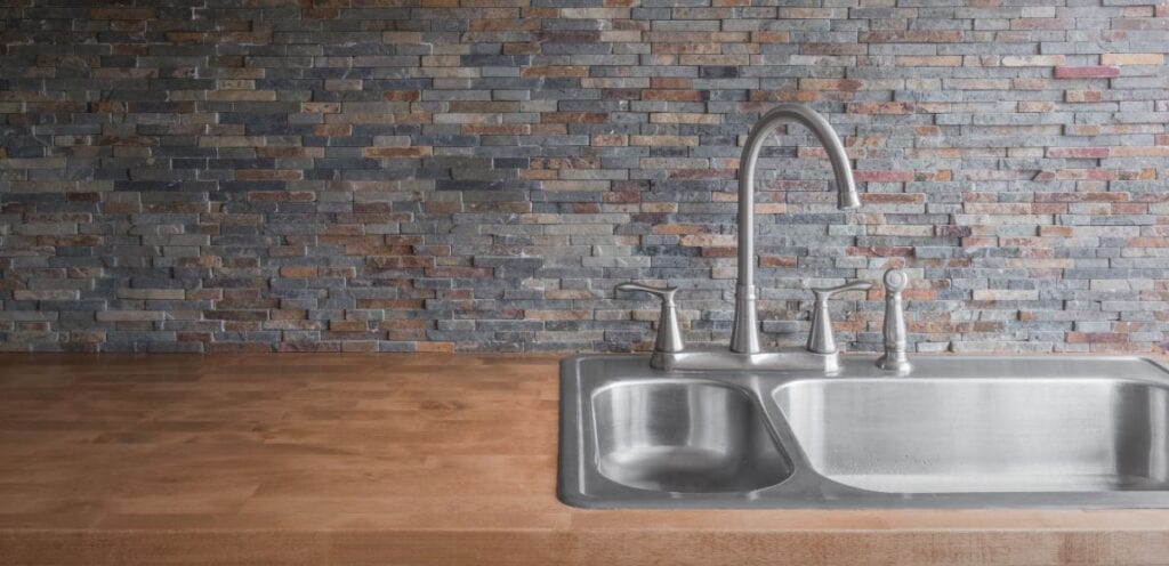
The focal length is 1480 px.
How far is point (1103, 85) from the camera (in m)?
1.953
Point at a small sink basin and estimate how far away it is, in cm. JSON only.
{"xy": [685, 436], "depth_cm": 187.1}
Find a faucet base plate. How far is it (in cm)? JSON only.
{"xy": [746, 361], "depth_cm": 188.6}
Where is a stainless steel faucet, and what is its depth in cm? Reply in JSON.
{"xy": [746, 282], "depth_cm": 188.5}
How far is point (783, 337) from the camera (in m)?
2.001
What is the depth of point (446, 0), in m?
1.962
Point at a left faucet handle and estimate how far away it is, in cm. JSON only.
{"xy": [666, 318], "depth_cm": 190.0}
